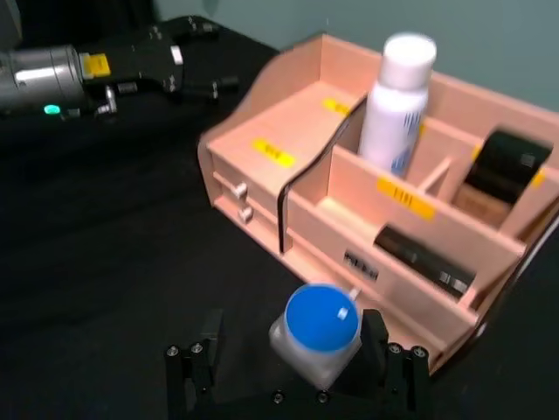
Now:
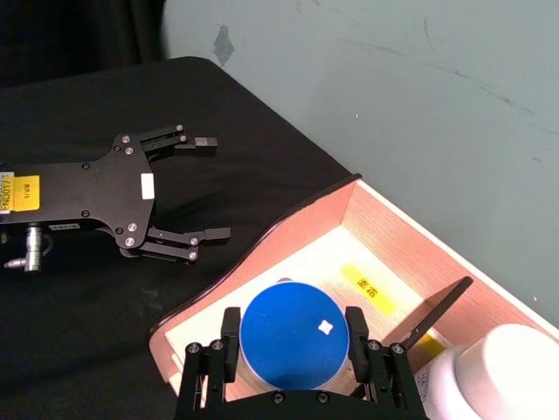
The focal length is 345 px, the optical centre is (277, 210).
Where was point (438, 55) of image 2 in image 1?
out of view
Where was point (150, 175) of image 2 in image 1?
[177, 46]
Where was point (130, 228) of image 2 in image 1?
[171, 78]
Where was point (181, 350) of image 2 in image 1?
[218, 151]
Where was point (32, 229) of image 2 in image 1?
[108, 88]
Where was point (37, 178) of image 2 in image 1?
[104, 55]
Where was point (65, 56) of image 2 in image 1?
[73, 33]
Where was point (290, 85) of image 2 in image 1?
[270, 13]
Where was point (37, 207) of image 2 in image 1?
[108, 73]
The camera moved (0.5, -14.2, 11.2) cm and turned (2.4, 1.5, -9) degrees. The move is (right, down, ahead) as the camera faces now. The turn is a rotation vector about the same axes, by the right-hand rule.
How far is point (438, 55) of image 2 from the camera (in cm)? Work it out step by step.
In image 1: out of view, so can't triangulate
Estimated depth ≈ 34.6 cm
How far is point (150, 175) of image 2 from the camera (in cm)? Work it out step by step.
In image 1: (177, 46)
Lens distortion: small
Corrected for the turn = (177, 46) rotated by (-2.4, -1.5, 9) degrees = (195, 48)
Disparity in y = 48 - 175 = -127 px
Pixels from centre = 48 - 210 = -162 px
Depth = (focal length · move down - pixels from centre · move ahead) / disparity = (345 · (-14.2) - (-162) · 11.2) / (-127) = (-4899 - (-1814.4)) / (-127) = -3084.6 / (-127) = 24.3 cm
